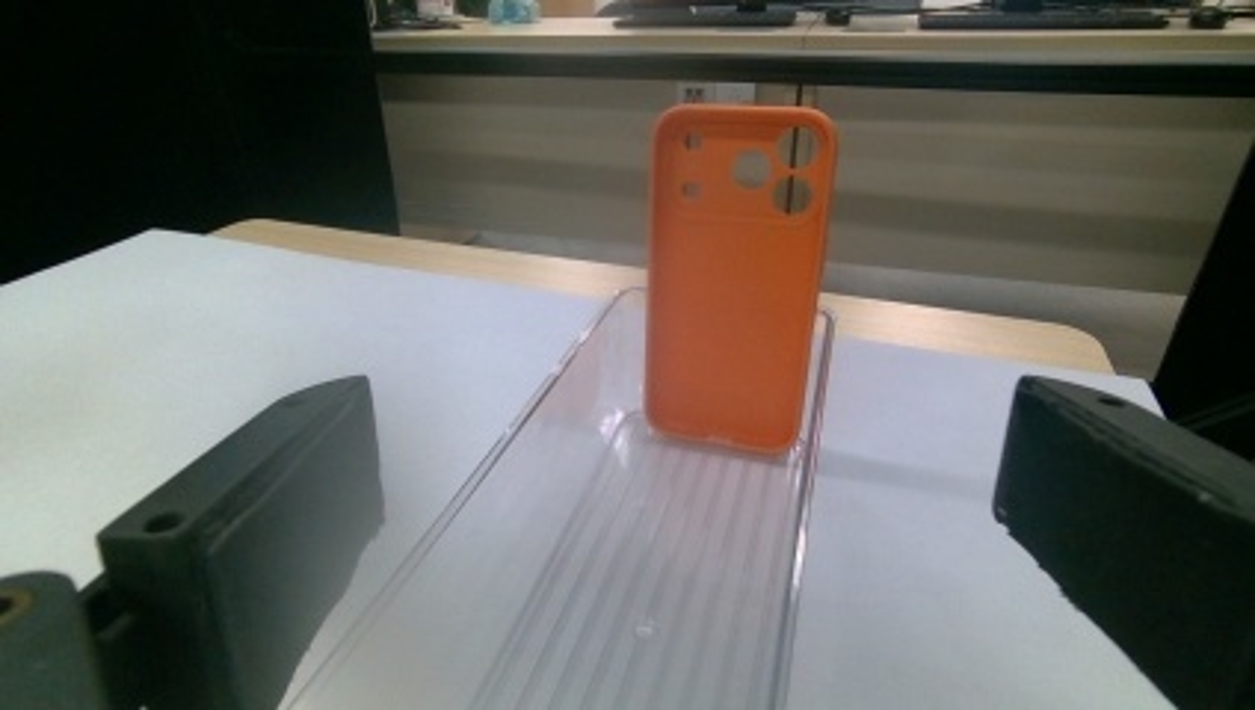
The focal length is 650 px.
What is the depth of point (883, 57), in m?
0.964
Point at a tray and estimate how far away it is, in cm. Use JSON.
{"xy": [667, 578], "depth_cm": 24.9}
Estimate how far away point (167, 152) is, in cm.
124.9
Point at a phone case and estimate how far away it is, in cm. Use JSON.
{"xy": [738, 279], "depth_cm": 28.3}
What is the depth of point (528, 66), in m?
1.126
